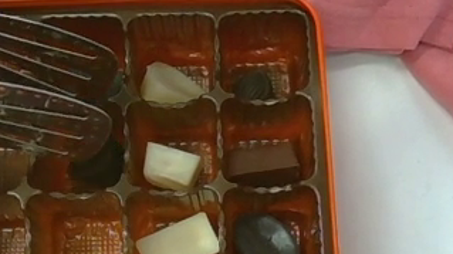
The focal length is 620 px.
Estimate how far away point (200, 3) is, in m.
0.285
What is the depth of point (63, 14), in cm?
28.3
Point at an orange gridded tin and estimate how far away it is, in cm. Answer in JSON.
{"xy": [19, 226], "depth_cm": 28.9}
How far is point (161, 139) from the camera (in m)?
0.299
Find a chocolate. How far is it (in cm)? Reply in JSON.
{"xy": [262, 163], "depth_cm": 29.5}
